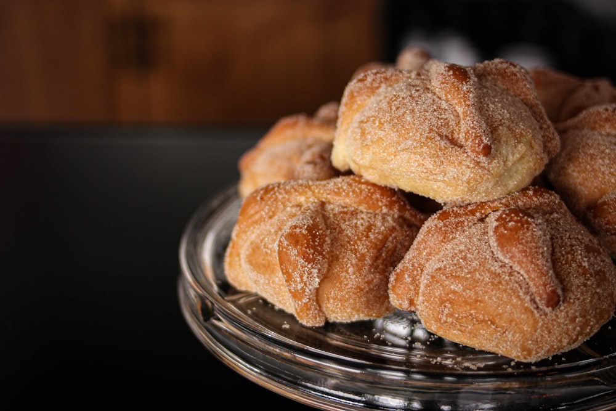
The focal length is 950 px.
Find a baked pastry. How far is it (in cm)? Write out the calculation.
Pixel: (444, 129)
Endpoints: (337, 127), (557, 135)
Span in pixels = √((557 − 337)² + (135 − 127)²) = 220 px
True span ≈ 10.0 cm
Distance = focal length × true span / span in pixels = 950 × 10.0 / 220 = 43.2 cm
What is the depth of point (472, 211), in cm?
42.7
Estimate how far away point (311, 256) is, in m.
0.430
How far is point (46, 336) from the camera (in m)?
0.491
